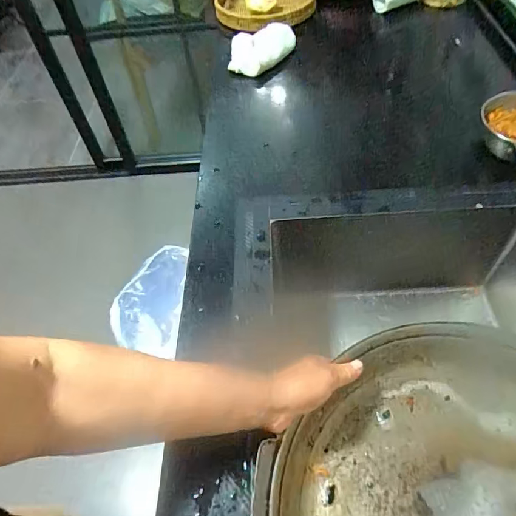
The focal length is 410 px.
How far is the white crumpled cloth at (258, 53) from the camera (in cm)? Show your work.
Edge pixels: (228, 63), (296, 43)
Actual size: about 14.4 cm
Size in the image = sqrt((296 - 228)^2 + (63 - 43)^2) = 71 px
Depth = focal length * actual size / size in the image = 410 * 14.4 / 71 = 83.2 cm
